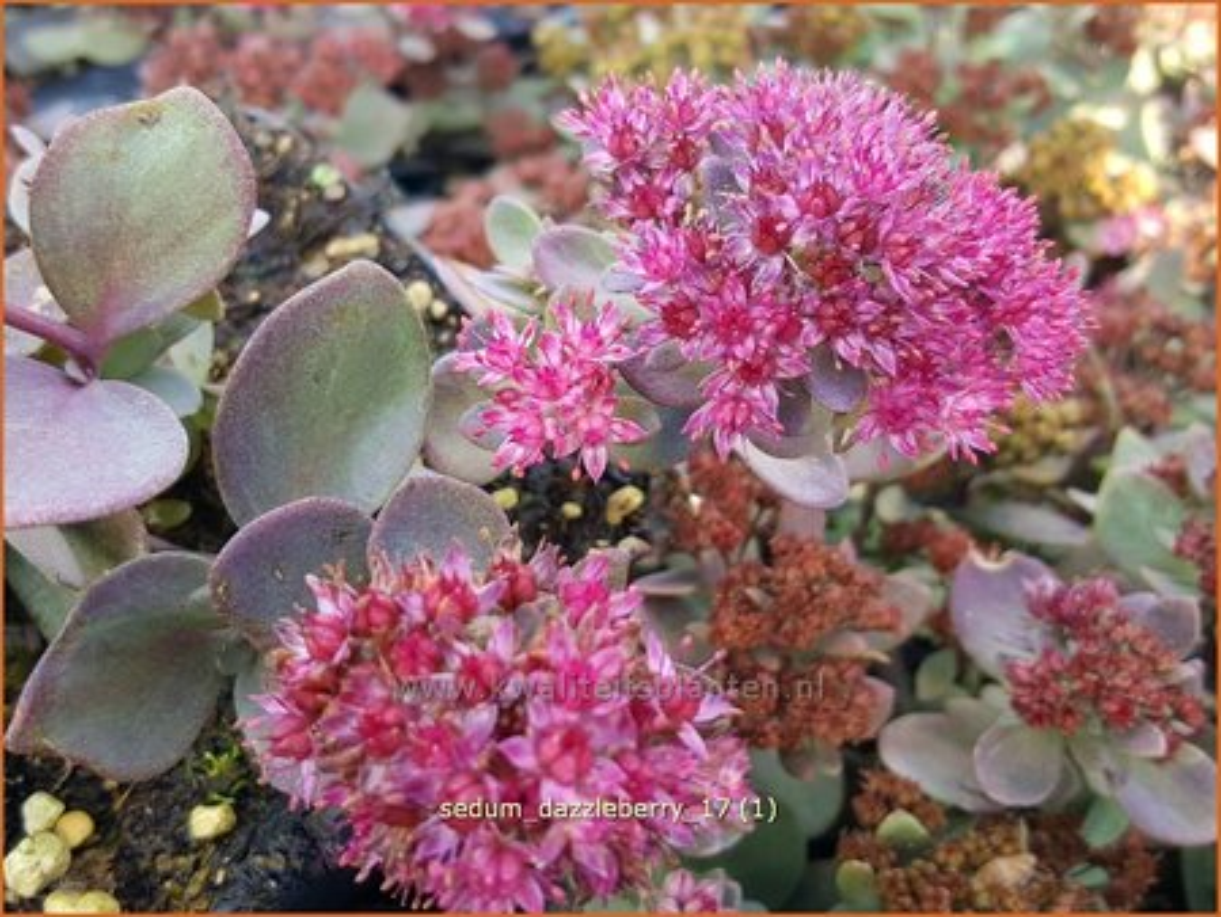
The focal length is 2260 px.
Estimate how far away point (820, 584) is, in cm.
28.1
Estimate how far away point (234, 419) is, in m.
0.248
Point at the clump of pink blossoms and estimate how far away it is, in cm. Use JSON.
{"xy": [826, 253], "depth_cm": 23.2}
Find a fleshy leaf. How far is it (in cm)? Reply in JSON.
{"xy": [326, 397], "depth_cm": 25.0}
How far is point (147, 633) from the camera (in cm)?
24.4
